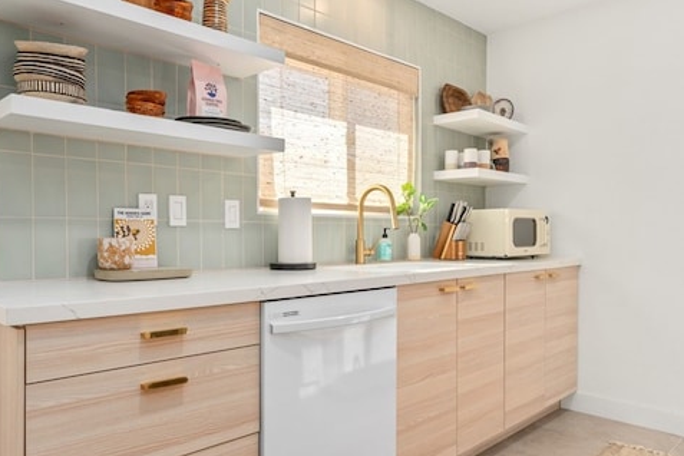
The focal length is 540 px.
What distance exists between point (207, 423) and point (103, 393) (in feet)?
0.98

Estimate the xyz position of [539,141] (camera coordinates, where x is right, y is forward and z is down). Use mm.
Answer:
(1246, 3411, -546)

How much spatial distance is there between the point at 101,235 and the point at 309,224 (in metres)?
0.78

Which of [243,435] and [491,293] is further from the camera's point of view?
[491,293]

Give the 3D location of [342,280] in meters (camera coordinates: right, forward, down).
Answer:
(0.00, 1.76, 0.17)

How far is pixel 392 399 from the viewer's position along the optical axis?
6.41ft

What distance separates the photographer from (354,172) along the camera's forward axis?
2.83m

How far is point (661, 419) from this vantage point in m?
2.88

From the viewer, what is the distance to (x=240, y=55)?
193cm

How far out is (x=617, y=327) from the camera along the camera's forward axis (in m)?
3.06

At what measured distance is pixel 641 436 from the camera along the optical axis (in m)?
2.79

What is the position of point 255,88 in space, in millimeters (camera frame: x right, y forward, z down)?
(-366, 2282, -592)

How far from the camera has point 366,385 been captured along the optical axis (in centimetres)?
184

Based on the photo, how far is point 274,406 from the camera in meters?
1.55

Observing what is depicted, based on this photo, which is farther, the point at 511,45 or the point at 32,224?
the point at 511,45

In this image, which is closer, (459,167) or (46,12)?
(46,12)

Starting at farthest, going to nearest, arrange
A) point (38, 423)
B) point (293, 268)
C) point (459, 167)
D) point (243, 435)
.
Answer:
point (459, 167), point (293, 268), point (243, 435), point (38, 423)

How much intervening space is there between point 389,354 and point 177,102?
1.22 m

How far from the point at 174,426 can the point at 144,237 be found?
74 centimetres

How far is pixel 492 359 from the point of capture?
2486mm

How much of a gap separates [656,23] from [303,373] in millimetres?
2727

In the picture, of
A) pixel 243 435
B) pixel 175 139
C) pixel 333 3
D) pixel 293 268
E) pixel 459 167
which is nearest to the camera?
pixel 243 435

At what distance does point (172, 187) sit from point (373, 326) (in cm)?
90
